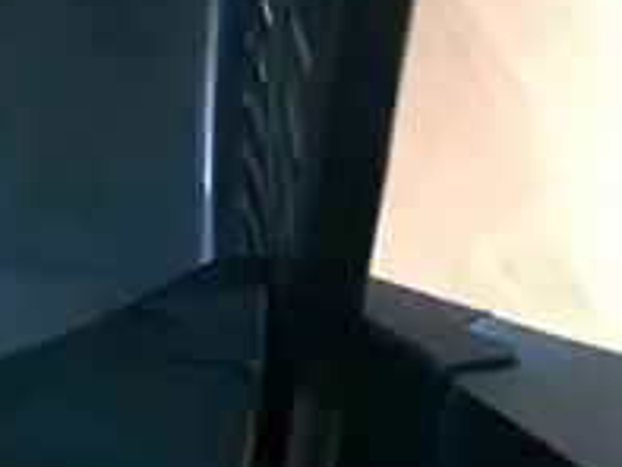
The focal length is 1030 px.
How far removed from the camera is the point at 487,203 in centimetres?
17.3

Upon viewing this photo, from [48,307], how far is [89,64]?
4.6 centimetres

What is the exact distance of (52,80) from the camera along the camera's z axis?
158 millimetres

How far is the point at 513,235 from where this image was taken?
0.17 m

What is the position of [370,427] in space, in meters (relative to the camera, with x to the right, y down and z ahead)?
(0.004, 0.014, 0.076)

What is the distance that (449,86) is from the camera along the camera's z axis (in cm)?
16.5

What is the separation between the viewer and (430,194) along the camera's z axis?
17.2 cm

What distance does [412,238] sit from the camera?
6.88 inches

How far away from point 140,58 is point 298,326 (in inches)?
3.51

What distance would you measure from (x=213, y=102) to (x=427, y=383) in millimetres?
104

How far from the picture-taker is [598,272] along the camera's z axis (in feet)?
0.59

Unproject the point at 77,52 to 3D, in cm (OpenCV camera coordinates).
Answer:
(-3.7, -2.9, 15.6)

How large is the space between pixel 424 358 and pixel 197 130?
104 mm

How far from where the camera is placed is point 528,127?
168mm

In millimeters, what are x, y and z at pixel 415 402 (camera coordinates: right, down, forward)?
(6, 11, 68)

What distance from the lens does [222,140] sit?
0.16 m

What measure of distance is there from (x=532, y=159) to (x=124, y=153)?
0.216ft
